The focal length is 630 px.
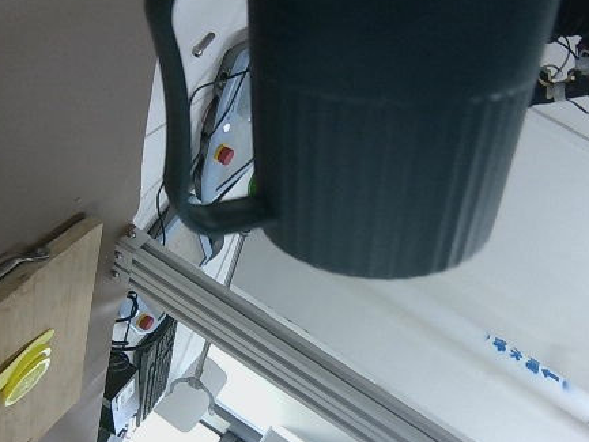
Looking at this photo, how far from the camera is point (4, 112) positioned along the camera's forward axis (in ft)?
1.30

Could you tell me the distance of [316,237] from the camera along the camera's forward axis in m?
0.18

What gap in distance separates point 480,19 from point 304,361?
507 millimetres

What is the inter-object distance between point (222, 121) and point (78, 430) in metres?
0.51

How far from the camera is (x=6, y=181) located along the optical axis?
0.43 metres

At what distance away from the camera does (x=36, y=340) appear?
567 mm

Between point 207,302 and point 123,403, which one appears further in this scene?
point 123,403

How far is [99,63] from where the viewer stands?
1.513 feet

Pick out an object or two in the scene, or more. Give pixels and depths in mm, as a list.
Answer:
- cup (403, 101): 150 mm

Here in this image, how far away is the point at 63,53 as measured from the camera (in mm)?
419

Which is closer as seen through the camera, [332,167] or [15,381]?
[332,167]

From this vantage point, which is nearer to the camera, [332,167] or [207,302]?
[332,167]

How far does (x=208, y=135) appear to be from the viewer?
0.98 metres

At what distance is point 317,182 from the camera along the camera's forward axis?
6.57 inches

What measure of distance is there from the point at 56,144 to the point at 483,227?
0.37 m

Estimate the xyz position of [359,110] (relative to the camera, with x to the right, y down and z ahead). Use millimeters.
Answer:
(15, -26, 152)

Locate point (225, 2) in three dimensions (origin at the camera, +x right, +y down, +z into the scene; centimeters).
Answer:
(-8.9, -27.8, 82.4)

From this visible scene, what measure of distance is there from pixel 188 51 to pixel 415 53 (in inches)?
27.71
